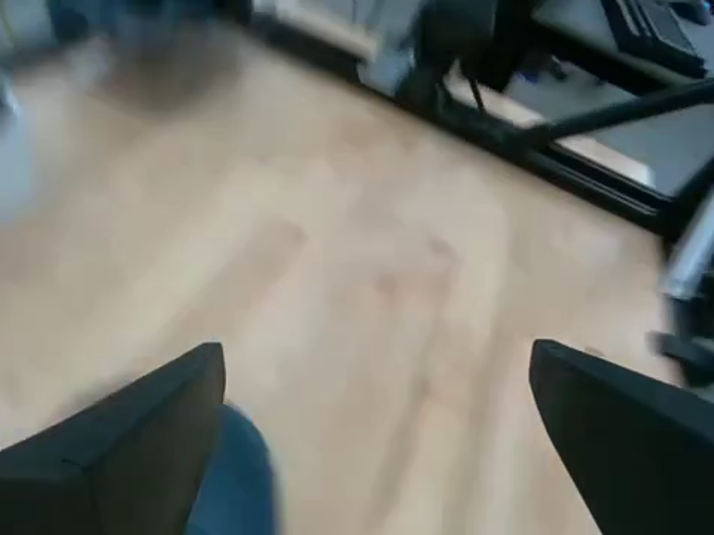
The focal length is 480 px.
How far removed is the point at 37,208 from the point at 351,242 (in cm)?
27.2

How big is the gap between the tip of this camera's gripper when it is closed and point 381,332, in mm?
297

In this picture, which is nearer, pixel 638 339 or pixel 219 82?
pixel 638 339

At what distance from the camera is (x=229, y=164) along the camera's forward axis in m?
0.48

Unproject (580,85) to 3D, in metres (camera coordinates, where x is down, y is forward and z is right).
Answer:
(-0.357, 0.971, 0.436)

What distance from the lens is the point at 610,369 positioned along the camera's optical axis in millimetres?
89

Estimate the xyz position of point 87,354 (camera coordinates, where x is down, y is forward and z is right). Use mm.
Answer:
(59, 315, -184)

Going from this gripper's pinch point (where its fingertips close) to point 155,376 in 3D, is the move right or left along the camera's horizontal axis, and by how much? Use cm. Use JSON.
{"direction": "left", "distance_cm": 4.0}

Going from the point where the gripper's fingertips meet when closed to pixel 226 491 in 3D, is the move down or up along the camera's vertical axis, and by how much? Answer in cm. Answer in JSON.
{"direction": "down", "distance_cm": 11.3}

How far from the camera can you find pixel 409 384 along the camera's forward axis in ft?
1.25

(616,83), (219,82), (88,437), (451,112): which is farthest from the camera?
(616,83)

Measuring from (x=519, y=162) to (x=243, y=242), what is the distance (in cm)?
40.6

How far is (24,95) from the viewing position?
1.507ft

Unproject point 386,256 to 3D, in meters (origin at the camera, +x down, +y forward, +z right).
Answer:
(-0.011, 0.466, 0.027)

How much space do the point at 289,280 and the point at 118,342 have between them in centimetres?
14.4

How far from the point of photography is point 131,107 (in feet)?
1.62

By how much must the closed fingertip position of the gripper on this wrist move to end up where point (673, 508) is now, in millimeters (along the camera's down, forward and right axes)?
(14, -40, 41)

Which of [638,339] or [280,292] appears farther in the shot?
[638,339]

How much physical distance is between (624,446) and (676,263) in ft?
1.96

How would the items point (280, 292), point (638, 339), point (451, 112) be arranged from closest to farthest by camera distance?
1. point (280, 292)
2. point (638, 339)
3. point (451, 112)

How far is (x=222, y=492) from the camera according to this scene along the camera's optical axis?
27.9 cm

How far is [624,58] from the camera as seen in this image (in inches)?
35.94

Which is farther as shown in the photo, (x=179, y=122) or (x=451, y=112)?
(x=451, y=112)

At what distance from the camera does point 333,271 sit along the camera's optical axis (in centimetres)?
43.4

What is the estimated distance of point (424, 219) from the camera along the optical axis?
0.52 m

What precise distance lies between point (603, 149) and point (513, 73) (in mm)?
331

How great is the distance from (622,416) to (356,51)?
28.22 inches
